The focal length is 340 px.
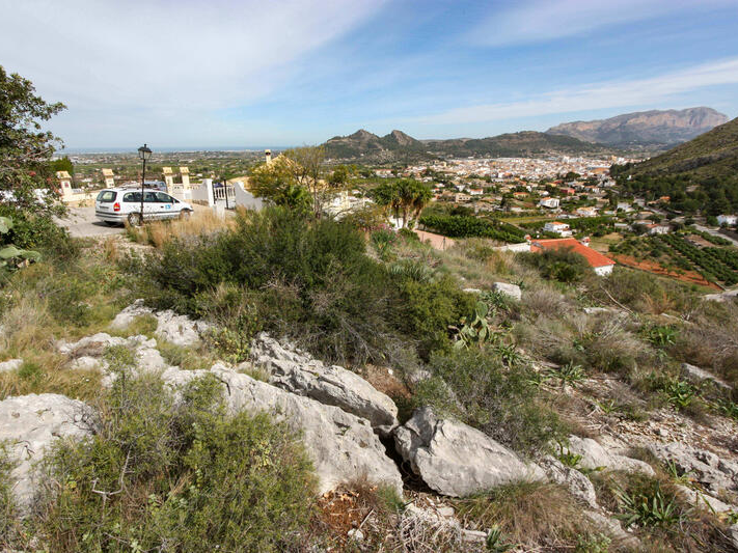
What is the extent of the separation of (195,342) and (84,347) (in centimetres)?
105

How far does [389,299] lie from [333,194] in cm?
920

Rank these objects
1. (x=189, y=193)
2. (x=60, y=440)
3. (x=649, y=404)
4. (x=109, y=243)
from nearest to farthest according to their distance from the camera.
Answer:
(x=60, y=440), (x=649, y=404), (x=109, y=243), (x=189, y=193)

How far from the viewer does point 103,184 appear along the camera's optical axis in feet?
72.8

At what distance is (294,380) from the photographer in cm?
336

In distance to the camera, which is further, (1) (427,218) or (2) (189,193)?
(1) (427,218)

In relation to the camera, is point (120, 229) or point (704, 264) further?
point (704, 264)

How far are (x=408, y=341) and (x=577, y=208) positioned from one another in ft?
235

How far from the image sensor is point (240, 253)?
15.7ft

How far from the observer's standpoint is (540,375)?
4589 millimetres

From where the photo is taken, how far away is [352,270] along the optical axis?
453 centimetres

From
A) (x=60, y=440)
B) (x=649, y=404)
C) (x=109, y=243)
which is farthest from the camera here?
(x=109, y=243)

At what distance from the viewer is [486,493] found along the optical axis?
2.57m

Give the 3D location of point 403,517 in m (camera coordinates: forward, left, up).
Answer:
(2.34, -0.22, -1.63)

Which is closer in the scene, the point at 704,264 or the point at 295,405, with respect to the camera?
the point at 295,405

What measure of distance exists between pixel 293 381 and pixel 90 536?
1848mm

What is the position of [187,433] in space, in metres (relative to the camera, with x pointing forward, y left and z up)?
(2.21, 1.21, -1.04)

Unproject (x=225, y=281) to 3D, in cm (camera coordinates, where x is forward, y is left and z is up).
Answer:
(449, 192, -7)

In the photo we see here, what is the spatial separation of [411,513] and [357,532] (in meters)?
0.40

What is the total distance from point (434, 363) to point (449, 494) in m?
1.29

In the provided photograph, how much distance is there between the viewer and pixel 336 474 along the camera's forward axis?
262cm

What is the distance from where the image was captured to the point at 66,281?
187 inches

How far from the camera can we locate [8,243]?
5579mm
